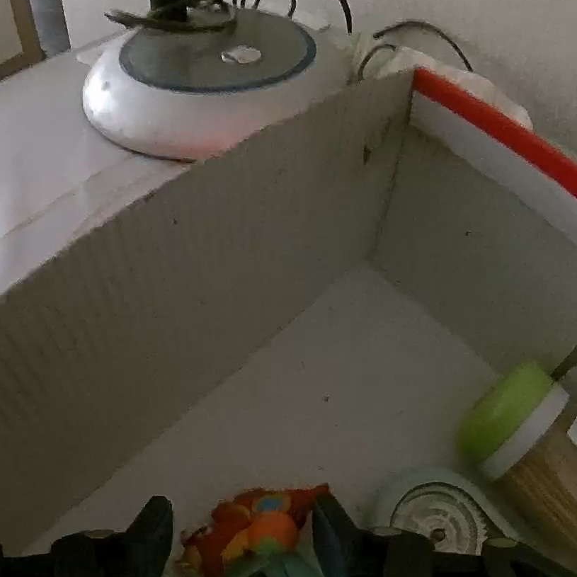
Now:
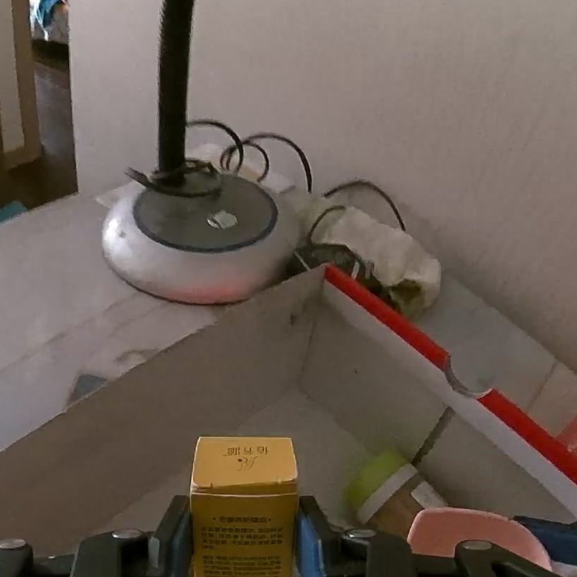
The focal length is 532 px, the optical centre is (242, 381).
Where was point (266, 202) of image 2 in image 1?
[299, 34]
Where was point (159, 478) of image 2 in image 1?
[169, 421]
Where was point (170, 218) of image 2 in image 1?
[170, 56]
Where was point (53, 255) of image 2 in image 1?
[20, 126]
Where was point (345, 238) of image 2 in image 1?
hidden
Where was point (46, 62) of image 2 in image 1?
out of view
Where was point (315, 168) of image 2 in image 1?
[354, 6]
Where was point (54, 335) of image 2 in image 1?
[18, 224]
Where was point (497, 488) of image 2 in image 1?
out of view
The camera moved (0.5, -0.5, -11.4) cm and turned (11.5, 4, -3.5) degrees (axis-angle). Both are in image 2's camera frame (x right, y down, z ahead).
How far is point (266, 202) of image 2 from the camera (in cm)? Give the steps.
In image 1: (299, 34)
Lens distortion: too large to triangulate
Depth ≈ 44.1 cm
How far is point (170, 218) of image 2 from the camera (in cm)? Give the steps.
In image 1: (170, 56)
Lens distortion: too large to triangulate
Depth ≈ 41.6 cm
